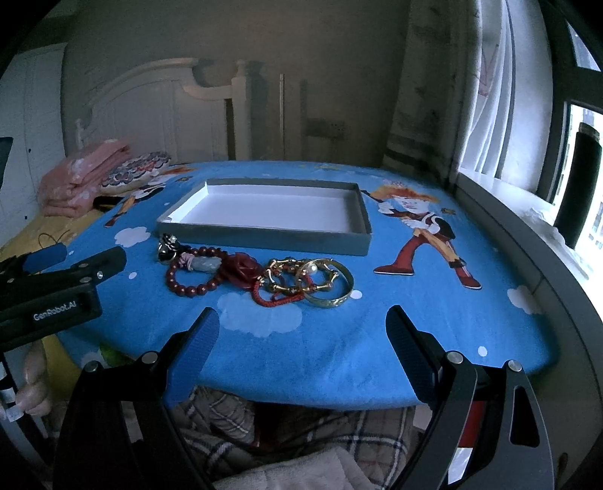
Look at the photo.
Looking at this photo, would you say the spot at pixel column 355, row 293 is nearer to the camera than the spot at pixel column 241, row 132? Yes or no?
yes

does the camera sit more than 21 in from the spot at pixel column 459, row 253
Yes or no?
no

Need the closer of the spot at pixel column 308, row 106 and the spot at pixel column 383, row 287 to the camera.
the spot at pixel column 383, row 287

